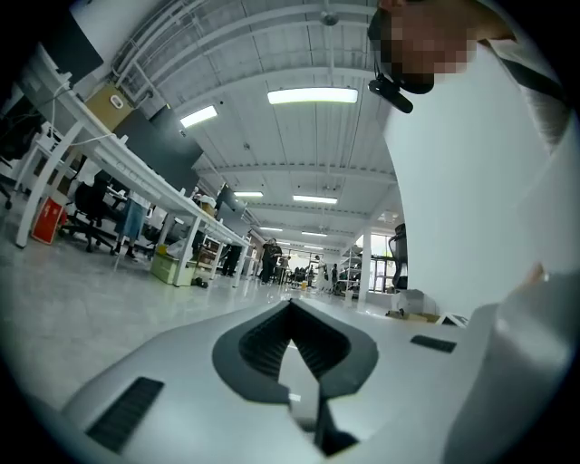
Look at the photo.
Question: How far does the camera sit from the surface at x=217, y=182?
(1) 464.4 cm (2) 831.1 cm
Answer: (1) 464.4 cm

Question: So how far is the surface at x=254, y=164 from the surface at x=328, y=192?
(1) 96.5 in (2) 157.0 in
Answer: (1) 96.5 in

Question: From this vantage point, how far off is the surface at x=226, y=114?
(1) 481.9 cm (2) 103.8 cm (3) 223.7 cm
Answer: (3) 223.7 cm

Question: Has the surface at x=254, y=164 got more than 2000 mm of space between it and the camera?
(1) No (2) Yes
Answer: (2) Yes

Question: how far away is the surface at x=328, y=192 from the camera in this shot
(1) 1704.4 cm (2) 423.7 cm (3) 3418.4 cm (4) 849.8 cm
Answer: (2) 423.7 cm

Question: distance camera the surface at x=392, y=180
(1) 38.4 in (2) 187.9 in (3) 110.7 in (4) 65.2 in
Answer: (3) 110.7 in

